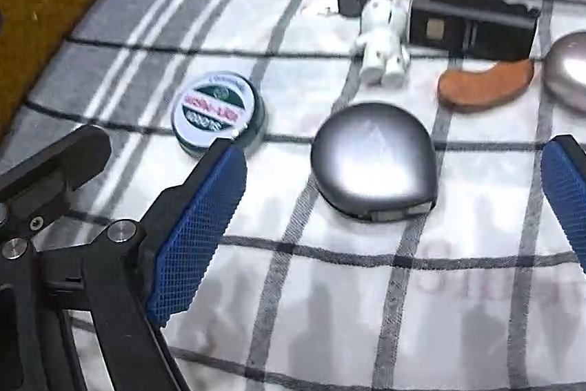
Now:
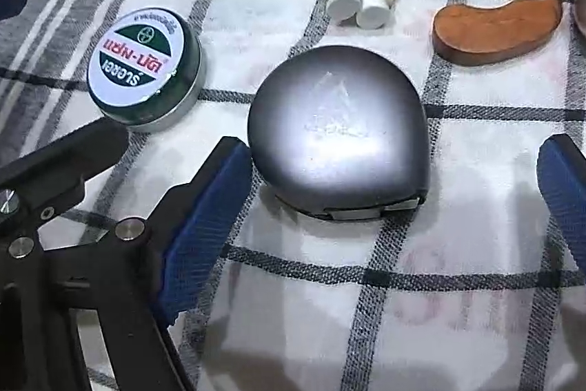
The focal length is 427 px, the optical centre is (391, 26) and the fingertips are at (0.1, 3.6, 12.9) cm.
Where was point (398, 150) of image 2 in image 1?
[416, 172]
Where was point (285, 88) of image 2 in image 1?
[336, 133]
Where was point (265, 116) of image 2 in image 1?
[322, 153]
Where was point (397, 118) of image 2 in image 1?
[415, 150]
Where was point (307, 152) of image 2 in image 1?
[353, 175]
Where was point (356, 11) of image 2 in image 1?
[381, 75]
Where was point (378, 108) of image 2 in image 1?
[402, 144]
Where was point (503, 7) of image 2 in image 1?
[489, 70]
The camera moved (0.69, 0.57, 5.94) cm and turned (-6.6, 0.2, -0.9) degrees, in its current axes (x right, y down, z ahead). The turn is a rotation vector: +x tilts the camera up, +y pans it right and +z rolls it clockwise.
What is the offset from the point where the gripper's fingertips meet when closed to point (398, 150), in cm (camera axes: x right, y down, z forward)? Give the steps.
Match in image 1: (416, 172)
Lens distortion: too large to triangulate
Depth ≈ 11.1 cm
Right of the camera = (x - centre x) × depth / focal length = (398 - 391) × 11.1 / 427 = 0.2 cm
Down from the camera = (y - centre y) × depth / focal length = (150 - 26) × 11.1 / 427 = 3.2 cm
From the fingertips = (right, down, depth) - fingertips = (0.2, 3.2, 11.1) - (0.1, 3.6, 12.9) = (0.1, -0.4, -1.8) cm
Would the fingertips close on that exact spot? yes
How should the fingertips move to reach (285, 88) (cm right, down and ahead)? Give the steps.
Match in image 1: (336, 133)
Lens distortion: small
Without the rotation = (336, 133) rotated by (6.6, -0.2, 0.9) degrees = (334, 81)
Disparity in x = 334 - 285 = 49 px
Pixels from centre = 334 - 391 = -57 px
Depth = (focal length × move right - pixels from centre × move ahead) / disparity = (427 × 0.69 - (-57) × 5.94) / 49 = (294.63 - (-338.58)) / 49 = 633.21 / 49 = 12.9 cm
Right of the camera = (x - centre x) × depth / focal length = (285 - 391) × 12.9 / 427 = -3.2 cm
Down from the camera = (y - centre y) × depth / focal length = (88 - 26) × 12.9 / 427 = 1.9 cm
From the fingertips = (right, down, depth) - fingertips = (-3.2, 1.9, 12.9) - (0.1, 3.6, 12.9) = (-3.3, -1.7, 0.0) cm
Would the fingertips close on that exact spot? maybe
